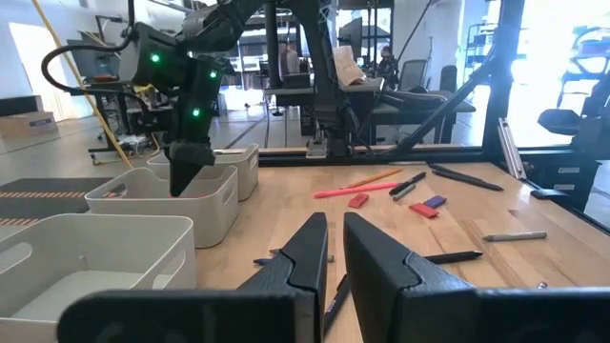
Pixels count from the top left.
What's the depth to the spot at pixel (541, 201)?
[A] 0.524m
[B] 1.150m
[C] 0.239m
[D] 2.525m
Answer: [A]
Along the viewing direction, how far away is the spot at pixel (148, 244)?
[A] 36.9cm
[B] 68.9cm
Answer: [A]
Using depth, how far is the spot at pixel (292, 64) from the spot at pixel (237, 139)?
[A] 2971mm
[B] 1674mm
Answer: [A]
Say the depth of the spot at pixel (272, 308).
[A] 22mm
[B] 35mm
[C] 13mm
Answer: [B]
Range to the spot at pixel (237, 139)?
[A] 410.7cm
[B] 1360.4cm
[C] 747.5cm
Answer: [A]
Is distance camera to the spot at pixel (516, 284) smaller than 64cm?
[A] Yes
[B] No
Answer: [A]
